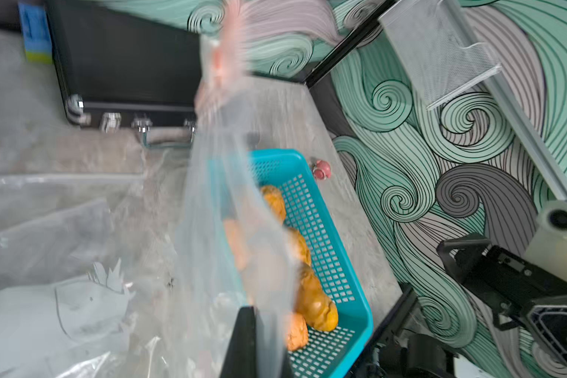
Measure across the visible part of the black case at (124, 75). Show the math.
True size ≈ 20.7 cm
Opposite edges: (122, 12), (127, 127)
Size in the image = √((127 - 122)² + (127 - 12)²) = 115 px
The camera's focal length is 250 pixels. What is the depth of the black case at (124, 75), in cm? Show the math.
Distance = focal length · true size / size in the image = 250 · 20.7 / 115 = 45.0 cm
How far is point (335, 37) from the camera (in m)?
0.789
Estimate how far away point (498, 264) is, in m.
0.316
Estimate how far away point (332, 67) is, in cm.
87.6
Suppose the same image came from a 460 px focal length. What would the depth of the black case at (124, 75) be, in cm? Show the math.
Distance = focal length · true size / size in the image = 460 · 20.7 / 115 = 82.8 cm
